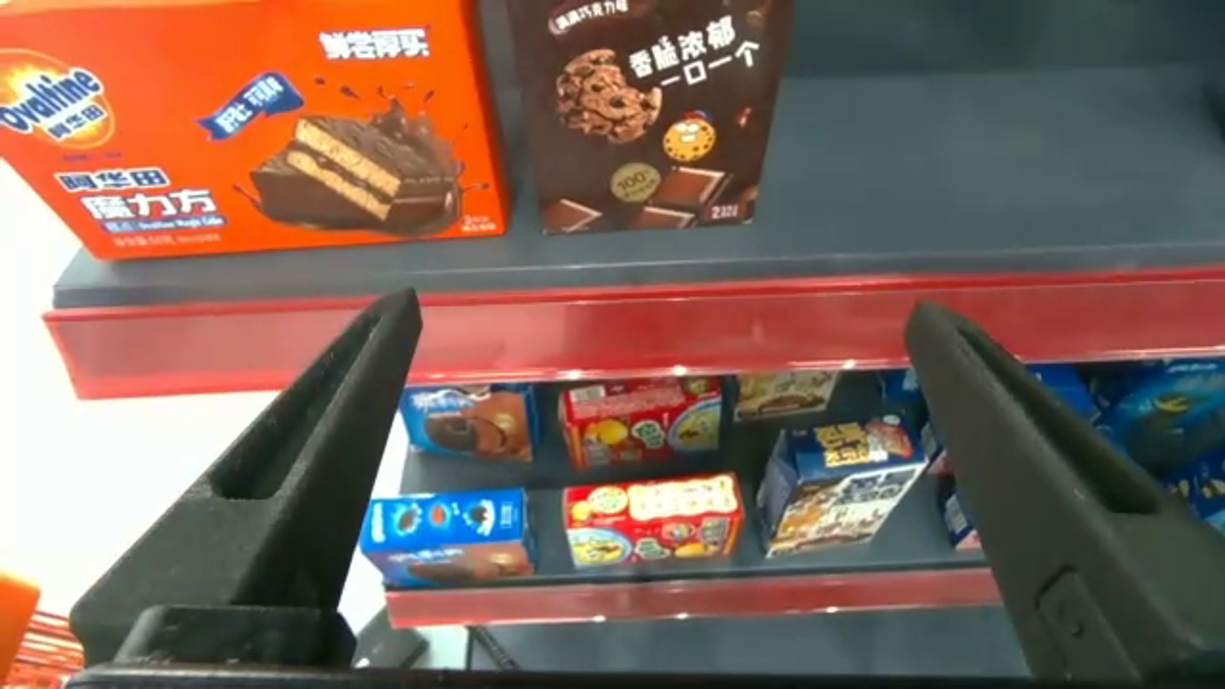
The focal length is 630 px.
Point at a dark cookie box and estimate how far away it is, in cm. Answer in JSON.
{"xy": [651, 106], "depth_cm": 17.6}
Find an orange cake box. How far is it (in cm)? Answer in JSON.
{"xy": [251, 125], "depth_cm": 18.0}
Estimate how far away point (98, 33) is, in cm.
15.9
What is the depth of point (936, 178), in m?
0.229
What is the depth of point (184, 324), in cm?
20.7
